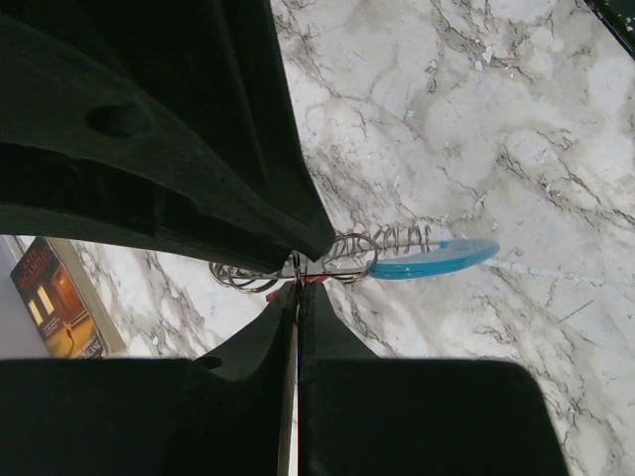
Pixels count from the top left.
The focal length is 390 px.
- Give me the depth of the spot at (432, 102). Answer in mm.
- 349 millimetres
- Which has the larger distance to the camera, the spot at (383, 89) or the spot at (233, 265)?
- The spot at (383, 89)
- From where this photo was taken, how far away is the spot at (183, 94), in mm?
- 82 millimetres
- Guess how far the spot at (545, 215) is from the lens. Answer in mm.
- 324 millimetres
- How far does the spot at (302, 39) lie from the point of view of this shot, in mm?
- 389 millimetres
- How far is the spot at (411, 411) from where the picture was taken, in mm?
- 31 millimetres
